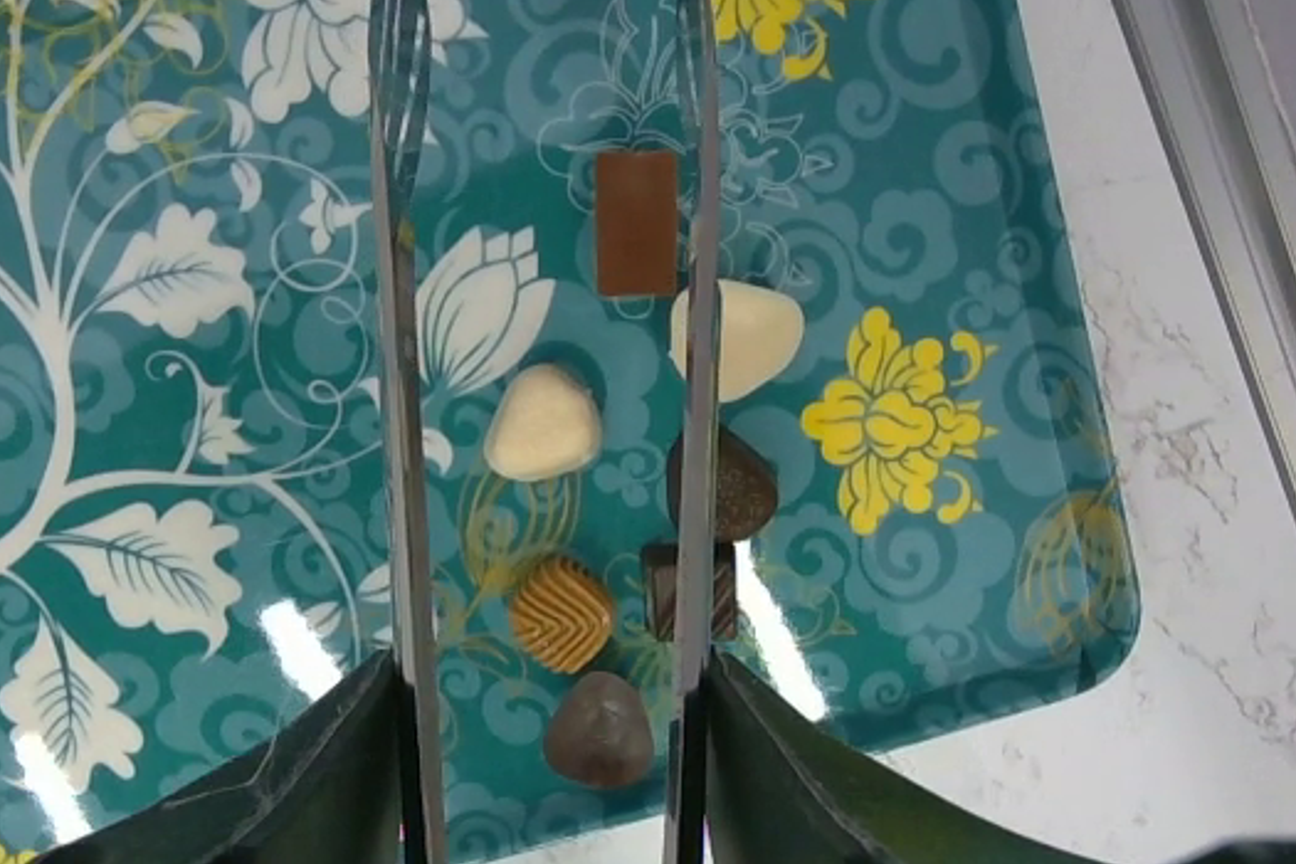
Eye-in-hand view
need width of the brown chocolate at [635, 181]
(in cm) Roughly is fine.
2 cm
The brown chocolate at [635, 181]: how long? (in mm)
35 mm
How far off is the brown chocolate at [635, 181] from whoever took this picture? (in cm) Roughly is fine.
24 cm
